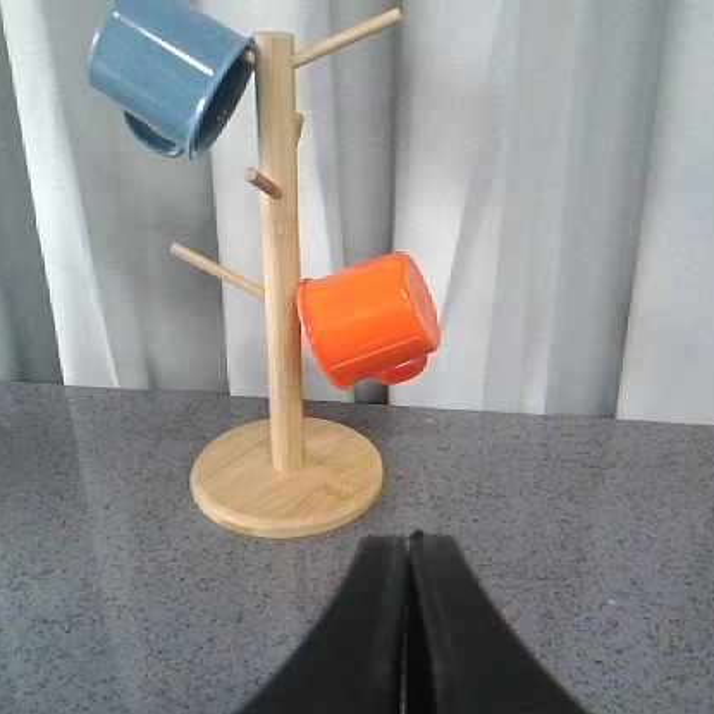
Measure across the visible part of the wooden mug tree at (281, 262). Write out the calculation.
Physical span ≈ 29.4 cm
Edge pixels: (271, 535), (290, 35)
Span in the image = √((290 - 271)² + (535 - 35)²) = 500 px
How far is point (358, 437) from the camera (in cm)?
62.4
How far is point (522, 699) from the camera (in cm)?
7.2
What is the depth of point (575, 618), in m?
0.486
